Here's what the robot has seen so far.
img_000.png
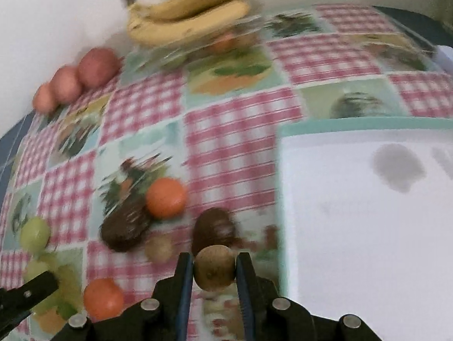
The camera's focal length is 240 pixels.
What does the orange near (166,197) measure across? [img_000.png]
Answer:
roughly 0.035 metres
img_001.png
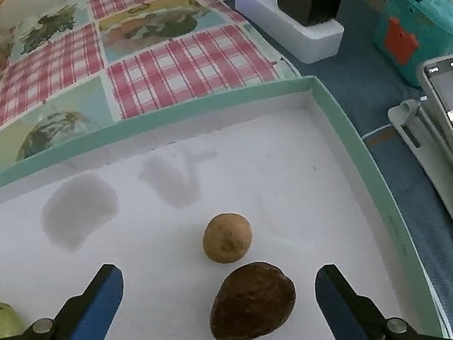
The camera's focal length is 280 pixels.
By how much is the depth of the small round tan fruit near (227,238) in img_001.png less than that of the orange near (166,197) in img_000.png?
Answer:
0.051 metres
